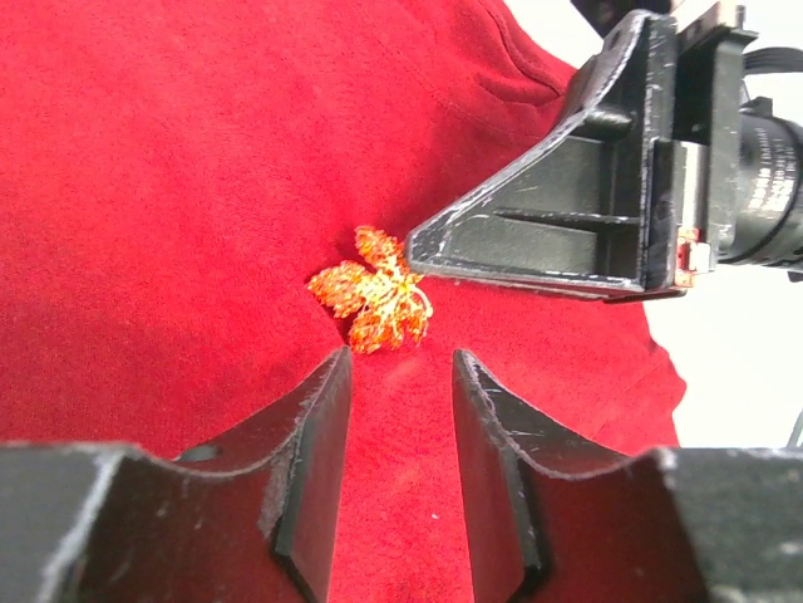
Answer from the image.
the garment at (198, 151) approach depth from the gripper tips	6.8 cm.
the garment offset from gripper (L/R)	Left by 7.0 cm.
